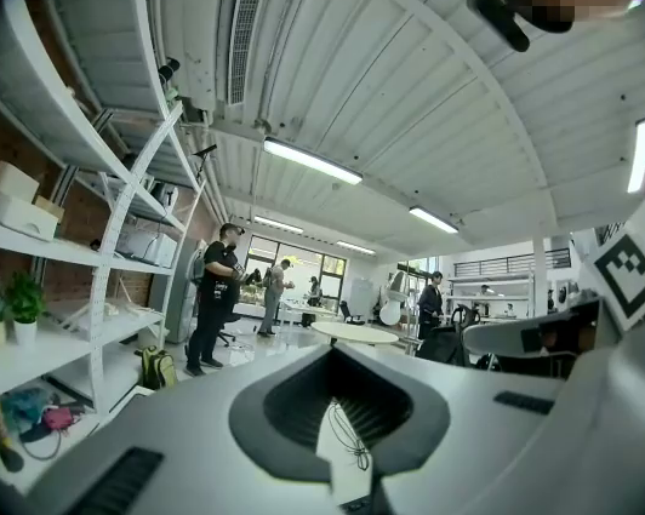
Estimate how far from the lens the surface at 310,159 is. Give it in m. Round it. Around 1.94 m
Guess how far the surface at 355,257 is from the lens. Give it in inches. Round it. Around 208 in
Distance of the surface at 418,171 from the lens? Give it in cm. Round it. Around 227 cm
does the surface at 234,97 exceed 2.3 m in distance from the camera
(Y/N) N
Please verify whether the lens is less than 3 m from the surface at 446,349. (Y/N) Y
